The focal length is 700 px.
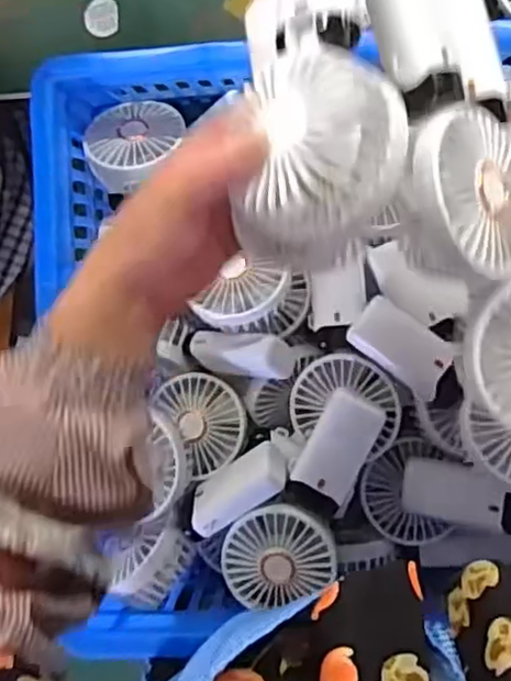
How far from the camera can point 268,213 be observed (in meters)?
0.309

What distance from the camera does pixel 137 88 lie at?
582mm

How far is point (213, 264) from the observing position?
38.3cm

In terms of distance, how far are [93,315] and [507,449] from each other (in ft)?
1.054

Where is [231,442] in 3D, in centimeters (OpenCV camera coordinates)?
(-2.1, 8.3, 61.1)

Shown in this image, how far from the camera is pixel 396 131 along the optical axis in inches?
11.87

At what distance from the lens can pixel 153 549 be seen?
57.5cm

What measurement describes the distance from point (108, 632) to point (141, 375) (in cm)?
29.3

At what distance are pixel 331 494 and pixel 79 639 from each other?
0.224 m

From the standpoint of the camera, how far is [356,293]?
575 mm

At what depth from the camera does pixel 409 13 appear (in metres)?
0.344

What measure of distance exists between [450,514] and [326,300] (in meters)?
0.189

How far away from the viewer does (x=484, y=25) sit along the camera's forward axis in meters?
0.410

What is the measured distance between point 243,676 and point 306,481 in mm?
243

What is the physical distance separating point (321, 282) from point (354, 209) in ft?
0.888

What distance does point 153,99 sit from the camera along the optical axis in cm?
59.4

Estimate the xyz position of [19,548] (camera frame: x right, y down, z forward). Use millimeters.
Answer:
(-114, 98, 354)

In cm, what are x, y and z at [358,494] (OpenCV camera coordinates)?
(8.6, 12.4, 60.5)
